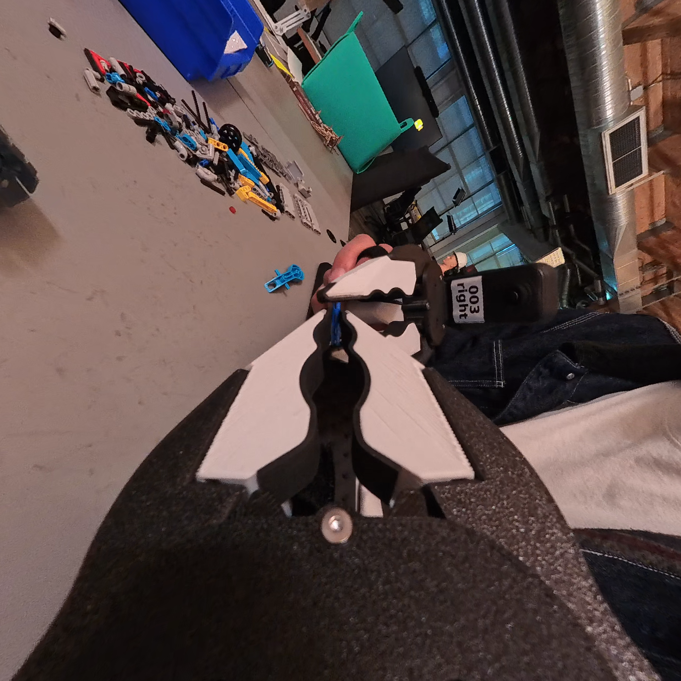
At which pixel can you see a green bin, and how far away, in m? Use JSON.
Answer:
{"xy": [352, 102], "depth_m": 1.162}

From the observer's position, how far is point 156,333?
20.4cm

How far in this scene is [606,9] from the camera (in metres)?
2.317

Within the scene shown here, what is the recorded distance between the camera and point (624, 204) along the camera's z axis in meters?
3.263

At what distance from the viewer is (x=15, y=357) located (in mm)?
140

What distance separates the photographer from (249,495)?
0.200 ft

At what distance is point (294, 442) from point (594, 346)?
0.412 meters

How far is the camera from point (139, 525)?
55mm

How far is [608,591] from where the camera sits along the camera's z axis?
219 millimetres

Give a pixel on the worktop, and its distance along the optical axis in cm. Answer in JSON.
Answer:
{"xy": [111, 294], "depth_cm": 19.1}

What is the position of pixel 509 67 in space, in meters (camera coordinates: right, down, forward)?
(2.366, -3.825, 3.999)

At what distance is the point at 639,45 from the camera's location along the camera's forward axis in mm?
2796

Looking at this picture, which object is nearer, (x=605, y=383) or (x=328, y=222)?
(x=605, y=383)

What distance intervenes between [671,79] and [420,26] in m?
3.864

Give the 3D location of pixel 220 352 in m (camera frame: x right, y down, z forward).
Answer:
(-0.103, 0.010, 0.244)

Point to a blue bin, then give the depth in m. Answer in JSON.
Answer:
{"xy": [199, 32], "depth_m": 0.360}

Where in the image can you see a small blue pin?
(335, 325)

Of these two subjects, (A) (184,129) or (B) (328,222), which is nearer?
(A) (184,129)

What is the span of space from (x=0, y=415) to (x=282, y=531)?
0.530ft

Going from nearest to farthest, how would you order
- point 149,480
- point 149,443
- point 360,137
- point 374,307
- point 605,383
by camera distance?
point 149,480
point 149,443
point 374,307
point 605,383
point 360,137

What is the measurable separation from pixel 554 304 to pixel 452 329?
0.853 ft
